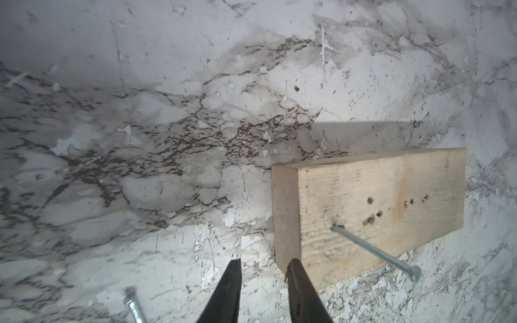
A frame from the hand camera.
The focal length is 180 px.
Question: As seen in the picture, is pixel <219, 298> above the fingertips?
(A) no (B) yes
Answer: A

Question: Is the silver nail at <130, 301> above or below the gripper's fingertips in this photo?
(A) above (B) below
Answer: B

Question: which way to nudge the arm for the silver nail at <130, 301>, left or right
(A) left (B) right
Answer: A

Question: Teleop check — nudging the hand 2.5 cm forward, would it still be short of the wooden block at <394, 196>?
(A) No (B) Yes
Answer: B

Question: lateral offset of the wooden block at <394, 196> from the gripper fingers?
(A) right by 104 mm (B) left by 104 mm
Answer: A

